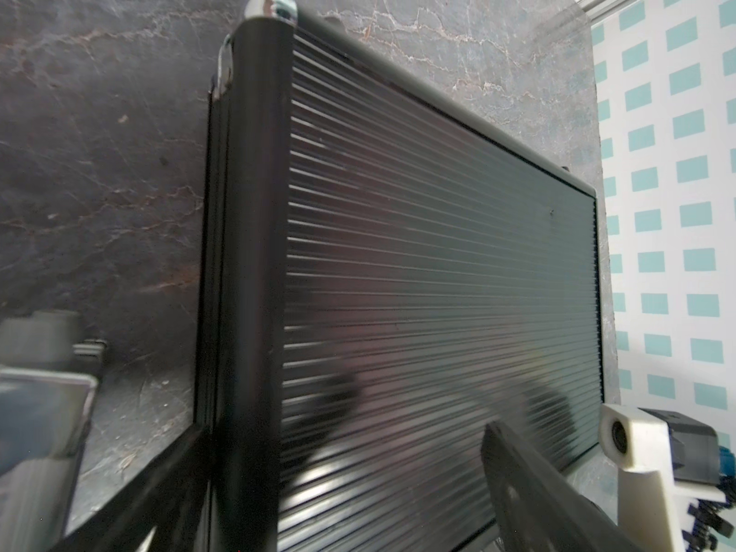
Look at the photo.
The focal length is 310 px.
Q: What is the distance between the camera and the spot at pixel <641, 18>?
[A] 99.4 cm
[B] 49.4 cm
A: B
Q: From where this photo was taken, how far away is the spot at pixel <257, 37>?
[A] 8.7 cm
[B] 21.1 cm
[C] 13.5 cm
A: A
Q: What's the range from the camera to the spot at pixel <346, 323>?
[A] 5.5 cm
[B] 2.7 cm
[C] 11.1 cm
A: C
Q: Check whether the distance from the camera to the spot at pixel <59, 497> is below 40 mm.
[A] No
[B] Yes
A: A
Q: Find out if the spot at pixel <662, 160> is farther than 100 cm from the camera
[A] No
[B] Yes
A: A
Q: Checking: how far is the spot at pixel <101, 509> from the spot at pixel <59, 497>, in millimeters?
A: 9 mm
